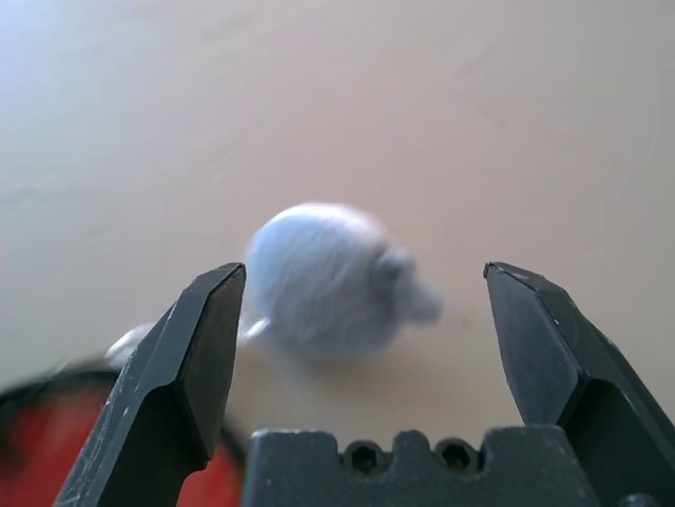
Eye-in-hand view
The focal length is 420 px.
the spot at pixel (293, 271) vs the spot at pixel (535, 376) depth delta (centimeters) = 9.5
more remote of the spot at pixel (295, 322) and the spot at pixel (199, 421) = spot at pixel (295, 322)
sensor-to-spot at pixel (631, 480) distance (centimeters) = 6.7
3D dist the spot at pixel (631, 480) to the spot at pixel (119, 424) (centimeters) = 8.4
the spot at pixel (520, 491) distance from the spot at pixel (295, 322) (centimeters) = 14.3
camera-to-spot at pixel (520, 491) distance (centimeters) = 5.4
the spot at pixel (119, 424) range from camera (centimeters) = 6.8
